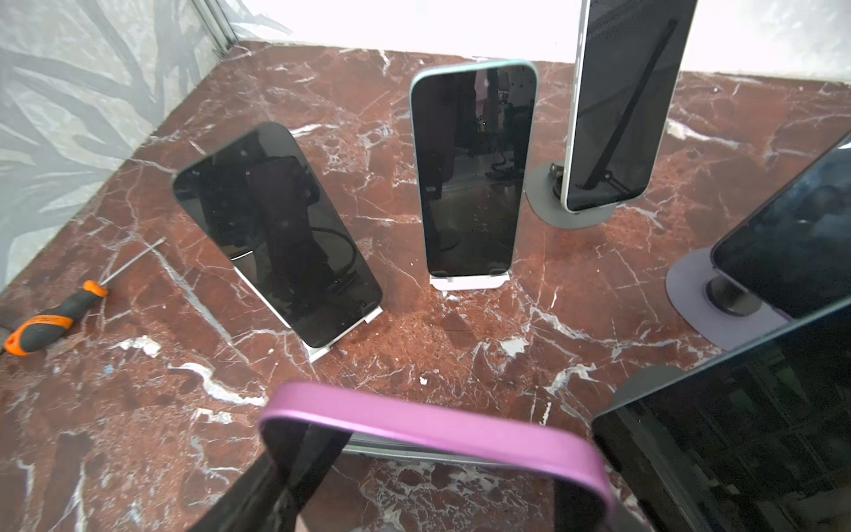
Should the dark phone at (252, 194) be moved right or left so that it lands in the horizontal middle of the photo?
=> right
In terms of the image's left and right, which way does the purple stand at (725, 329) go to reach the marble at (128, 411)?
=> left
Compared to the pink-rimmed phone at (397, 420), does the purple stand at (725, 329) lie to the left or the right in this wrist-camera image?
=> right
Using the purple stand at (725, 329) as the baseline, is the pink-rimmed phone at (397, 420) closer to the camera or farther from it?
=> closer
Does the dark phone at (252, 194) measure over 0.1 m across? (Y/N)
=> N
